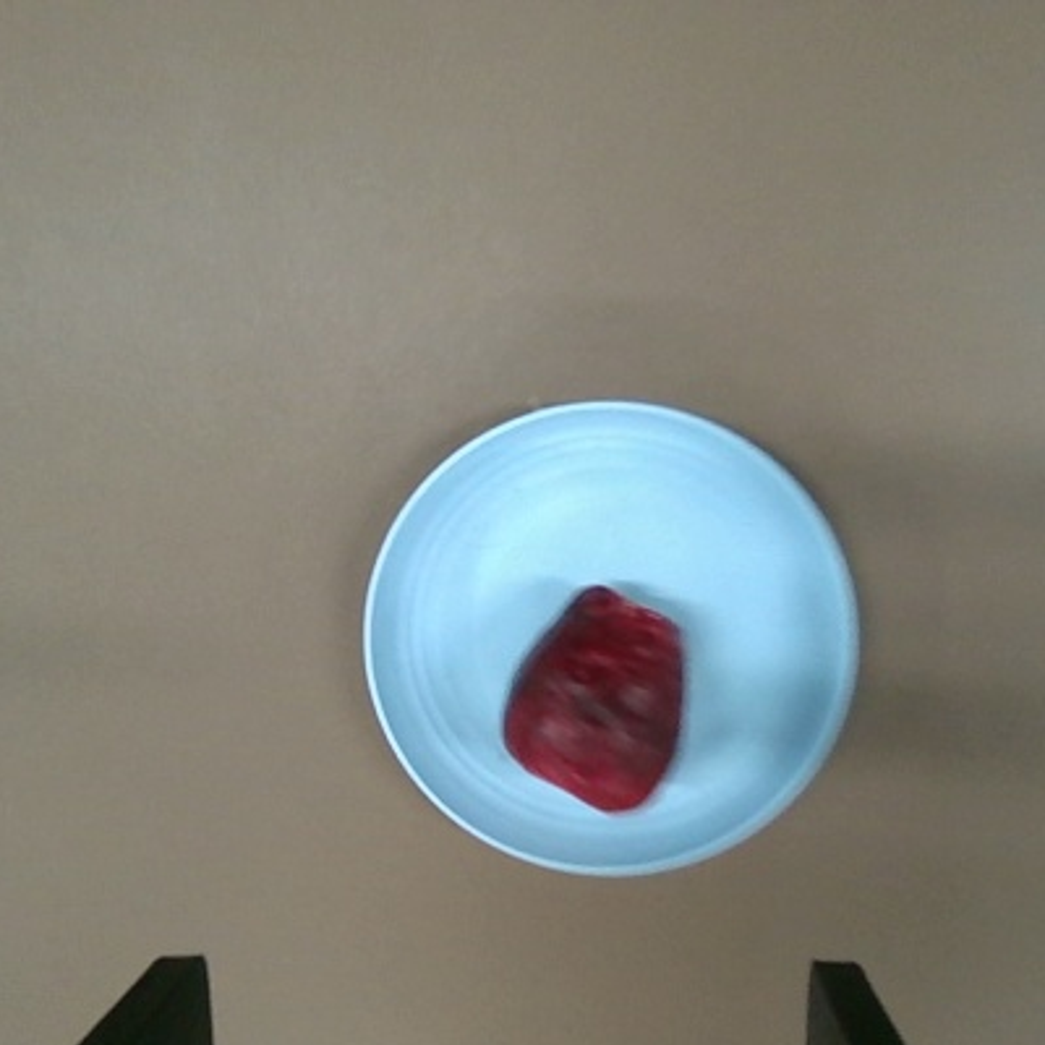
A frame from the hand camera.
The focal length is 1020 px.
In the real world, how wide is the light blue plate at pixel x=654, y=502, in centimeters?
Roughly 20.0 cm.
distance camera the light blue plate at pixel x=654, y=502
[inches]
It's about 16.2 in away.
